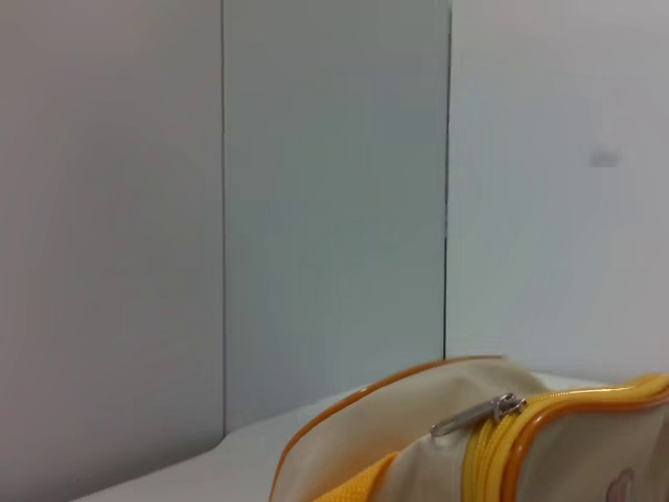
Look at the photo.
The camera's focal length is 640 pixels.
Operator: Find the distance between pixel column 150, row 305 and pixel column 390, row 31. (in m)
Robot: ~0.427 metres
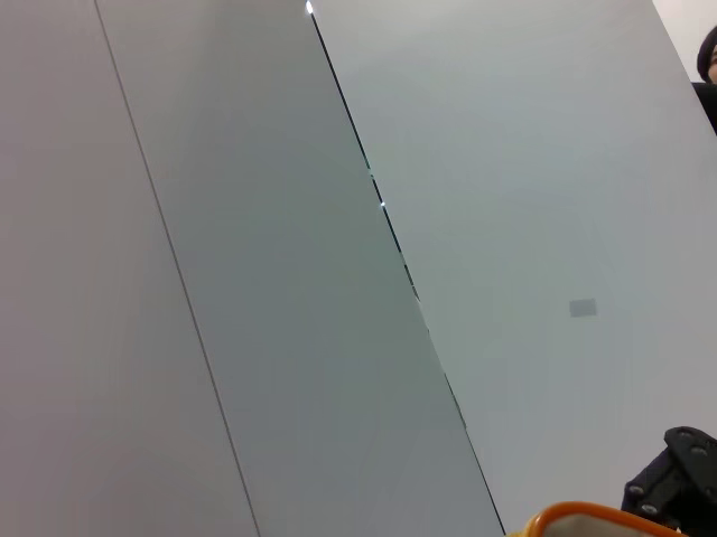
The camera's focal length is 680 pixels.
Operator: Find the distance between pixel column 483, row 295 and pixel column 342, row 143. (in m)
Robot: ~0.263 metres
